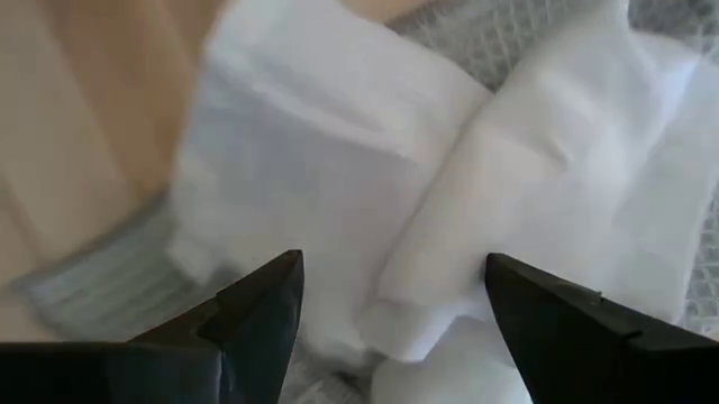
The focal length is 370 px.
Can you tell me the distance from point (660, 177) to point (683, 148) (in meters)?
0.01

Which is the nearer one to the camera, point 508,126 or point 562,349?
point 562,349

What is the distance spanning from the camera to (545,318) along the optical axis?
78 mm

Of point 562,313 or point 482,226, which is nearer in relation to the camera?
point 562,313

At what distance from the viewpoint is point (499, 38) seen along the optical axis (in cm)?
15.1

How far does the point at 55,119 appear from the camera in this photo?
5.80 inches

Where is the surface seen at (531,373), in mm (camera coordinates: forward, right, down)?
(84, 39, 39)

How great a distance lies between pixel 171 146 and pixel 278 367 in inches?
4.35

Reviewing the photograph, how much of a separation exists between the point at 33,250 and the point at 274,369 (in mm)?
141

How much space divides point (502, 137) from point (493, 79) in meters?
0.05

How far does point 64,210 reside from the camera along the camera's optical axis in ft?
0.50

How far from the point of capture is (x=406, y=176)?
0.395 ft

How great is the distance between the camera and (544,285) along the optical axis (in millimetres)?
81

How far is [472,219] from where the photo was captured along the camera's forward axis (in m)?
0.12

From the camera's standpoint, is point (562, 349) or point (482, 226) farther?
point (482, 226)

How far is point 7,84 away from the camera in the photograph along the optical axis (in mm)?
145

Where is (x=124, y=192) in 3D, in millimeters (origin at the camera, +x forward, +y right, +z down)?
(152, -101, -5)
